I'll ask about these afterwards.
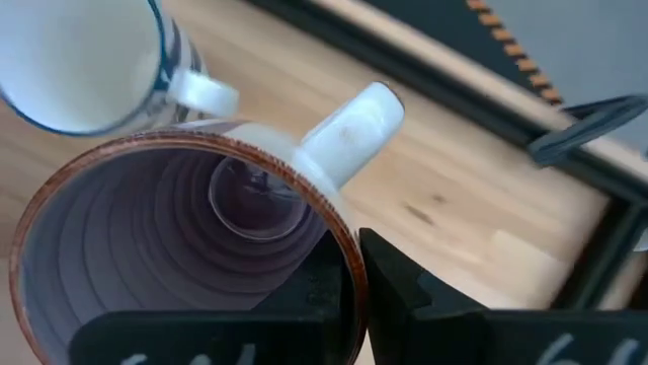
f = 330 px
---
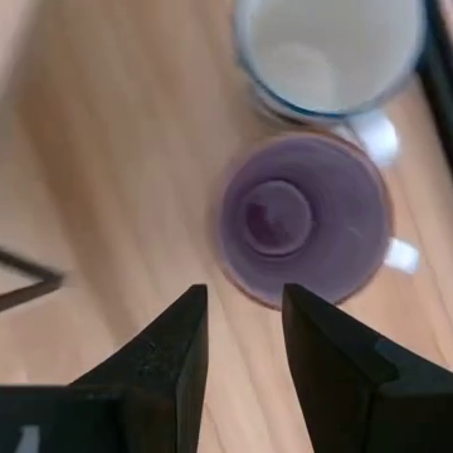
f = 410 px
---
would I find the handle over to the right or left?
right
